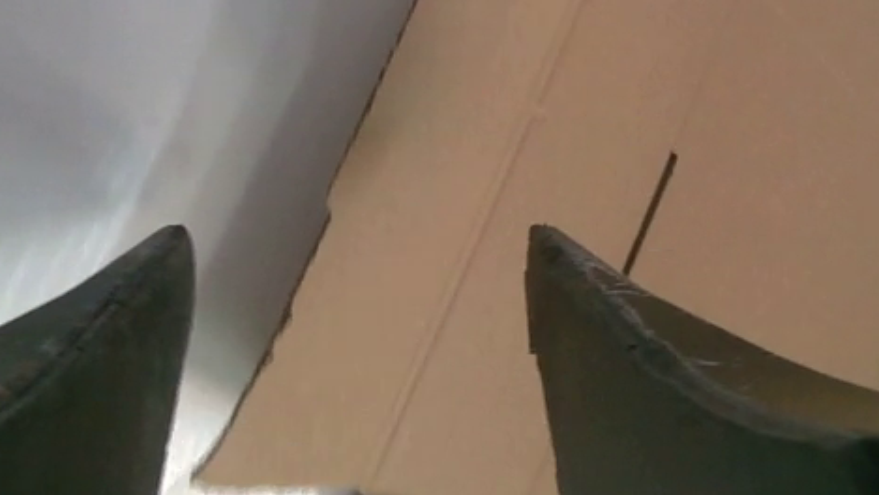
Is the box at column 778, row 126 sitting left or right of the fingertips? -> Right, I think.
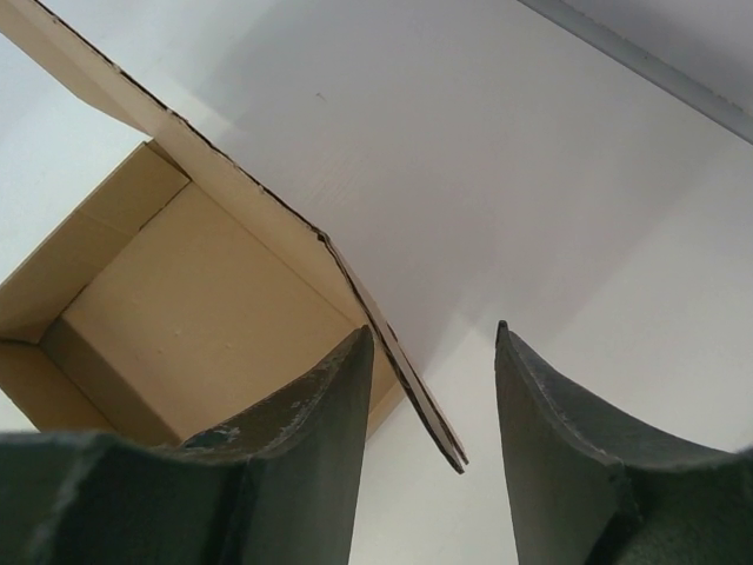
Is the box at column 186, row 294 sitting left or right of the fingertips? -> Left, I think.
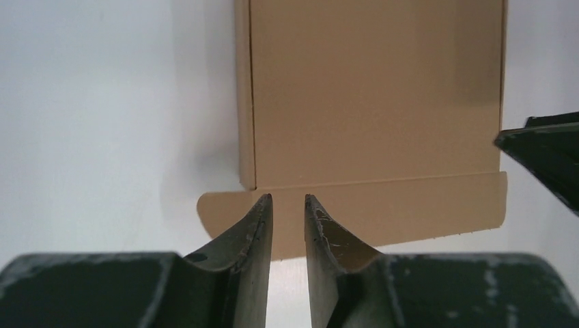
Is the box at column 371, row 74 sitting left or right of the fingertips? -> Right, I think.
